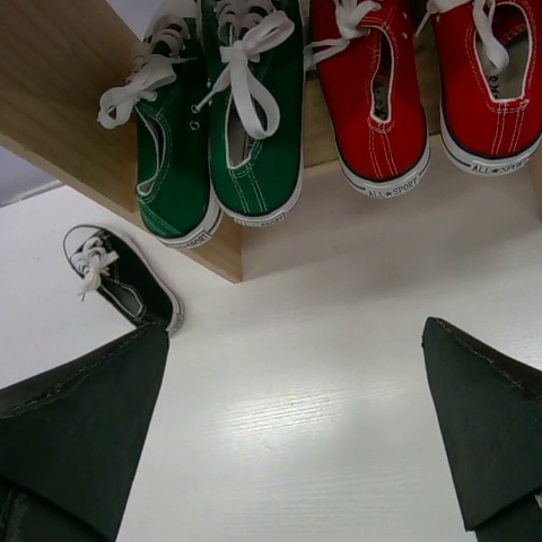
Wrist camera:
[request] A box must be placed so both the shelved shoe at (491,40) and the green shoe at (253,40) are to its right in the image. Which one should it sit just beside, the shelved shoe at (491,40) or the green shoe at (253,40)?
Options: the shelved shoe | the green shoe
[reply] the green shoe
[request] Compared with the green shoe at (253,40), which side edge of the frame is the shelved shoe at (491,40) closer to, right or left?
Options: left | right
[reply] right
